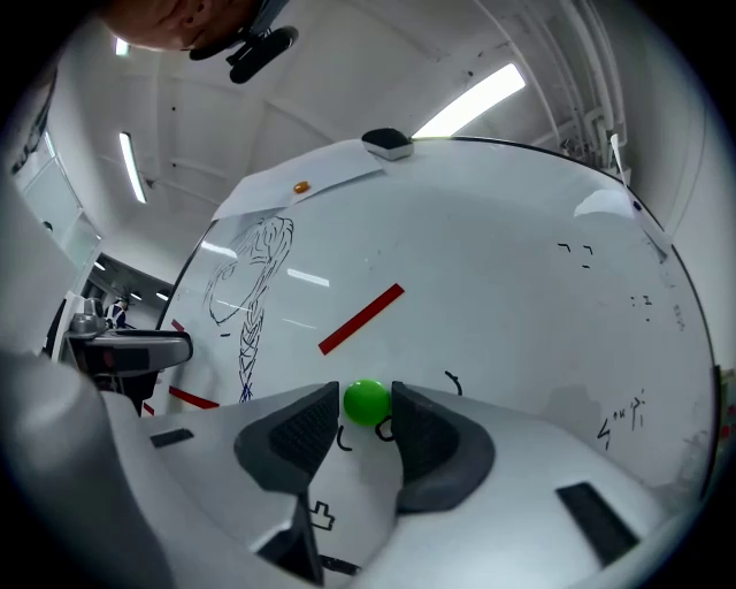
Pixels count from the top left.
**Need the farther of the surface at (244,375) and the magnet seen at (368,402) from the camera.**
surface at (244,375)

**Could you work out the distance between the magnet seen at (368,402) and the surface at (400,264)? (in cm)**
11.1

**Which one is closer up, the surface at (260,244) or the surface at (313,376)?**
surface at (313,376)

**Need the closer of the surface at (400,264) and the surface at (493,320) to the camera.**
surface at (493,320)

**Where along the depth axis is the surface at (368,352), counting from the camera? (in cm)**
12.0

